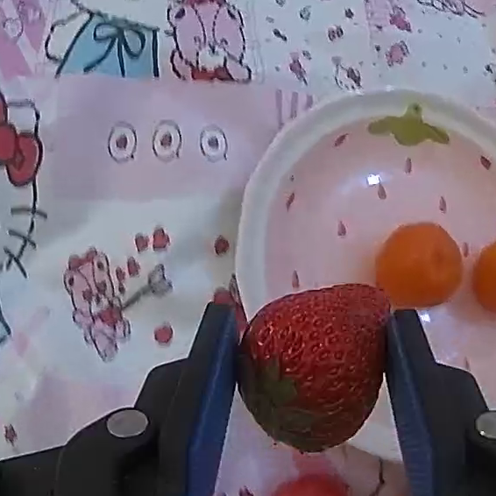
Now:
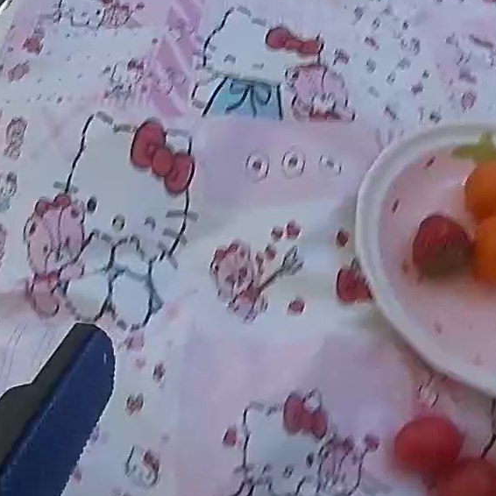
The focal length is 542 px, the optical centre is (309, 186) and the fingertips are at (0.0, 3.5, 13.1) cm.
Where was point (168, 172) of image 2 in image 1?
[11, 157]
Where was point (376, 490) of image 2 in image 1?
out of view
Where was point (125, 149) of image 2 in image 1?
out of view
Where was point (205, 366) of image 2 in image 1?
[59, 419]
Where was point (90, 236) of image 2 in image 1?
out of view
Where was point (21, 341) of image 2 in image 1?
out of view
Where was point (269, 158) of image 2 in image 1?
[137, 134]
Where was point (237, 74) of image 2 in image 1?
[106, 11]
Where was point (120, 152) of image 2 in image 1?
out of view
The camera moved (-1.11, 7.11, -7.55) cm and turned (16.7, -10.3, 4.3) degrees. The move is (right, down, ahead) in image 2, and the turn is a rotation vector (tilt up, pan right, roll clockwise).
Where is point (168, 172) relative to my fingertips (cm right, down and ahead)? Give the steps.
Same point in image 1: (11, 157)
Lens distortion: significant, but it mostly cancels in the depth
Without the rotation = (11, 157) rotated by (-16.7, 10.3, -4.3) degrees = (125, 332)
Parallax in y = 332 - 172 = 160 px
Pixels from centre = 332 - 186 = 146 px
Depth = (focal length × move down - pixels from centre × move ahead) / parallax = (542 × 7.11 - 146 × (-7.55)) / 160 = (3853.62 - (-1102.3)) / 160 = 4955.92 / 160 = 31.0 cm
Right of the camera ≈ -8.2 cm
Down from the camera ≈ -0.8 cm
Offset = (right, down, depth) - fingertips = (-8.2, -0.8, 31.0) - (0.0, 3.5, 13.1) = (-8.2, -4.3, 17.9) cm
Is that point where the fingertips would close? no
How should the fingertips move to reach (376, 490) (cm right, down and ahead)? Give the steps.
Same point in image 1: out of view, so can't triangulate
Depth ≈ 22.3 cm
Right of the camera ≈ 3.1 cm
Down from the camera ≈ 14.2 cm
Offset = (right, down, depth) - fingertips = (3.1, 14.2, 22.3) - (0.0, 3.5, 13.1) = (3.1, 10.7, 9.2) cm
Is that point where the fingertips would close? no
